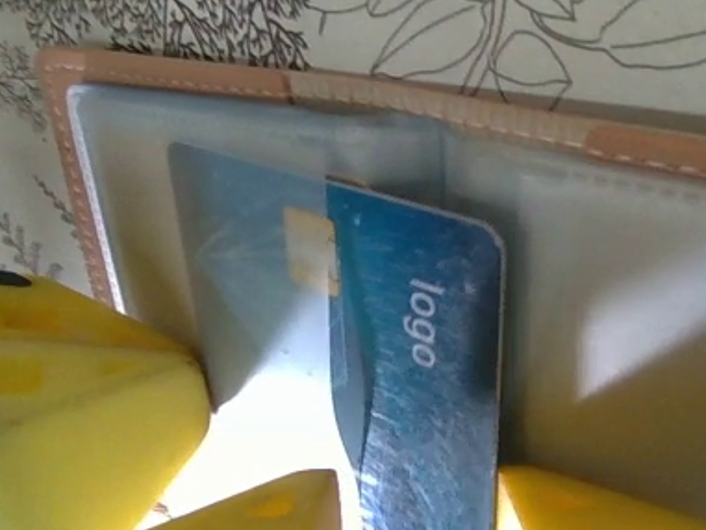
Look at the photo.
spatial distance pixel (x=456, y=104) to pixel (x=54, y=273) (meters):
0.12
spatial distance pixel (x=345, y=416) to the blue card located at (x=414, y=321) (meters):
0.02
spatial distance pixel (x=547, y=251) to pixel (x=162, y=236) (meters):
0.06
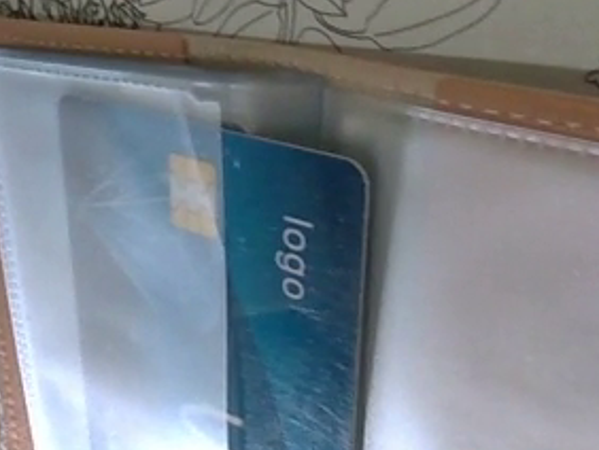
spatial distance pixel (x=391, y=213) to pixel (x=262, y=291) (meters):
0.02
spatial distance the blue credit card located at (x=298, y=355) to pixel (x=377, y=56) (meters):
0.04
spatial distance pixel (x=92, y=245) to pixel (x=275, y=351) (meters):
0.04
